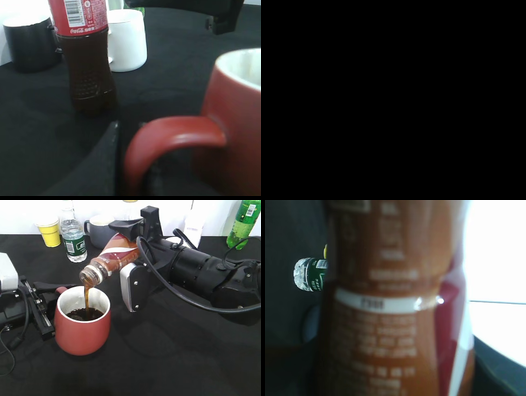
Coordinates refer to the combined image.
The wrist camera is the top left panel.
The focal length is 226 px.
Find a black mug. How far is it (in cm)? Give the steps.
Location: (29, 41)
Edges: (9, 49), (53, 36)
Size in pixels = √((53 − 9)² + (49 − 36)²) = 46 px
Actual size ≈ 7.7 cm
Depth = focal length × actual size ÷ size in pixels = 226 × 7.7 ÷ 46 = 37.8 cm
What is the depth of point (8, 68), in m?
0.421
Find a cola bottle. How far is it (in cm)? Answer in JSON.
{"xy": [84, 49], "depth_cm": 23.9}
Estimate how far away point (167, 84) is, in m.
0.325
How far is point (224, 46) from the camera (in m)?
0.419
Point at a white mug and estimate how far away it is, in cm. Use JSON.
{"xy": [125, 39], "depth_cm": 35.1}
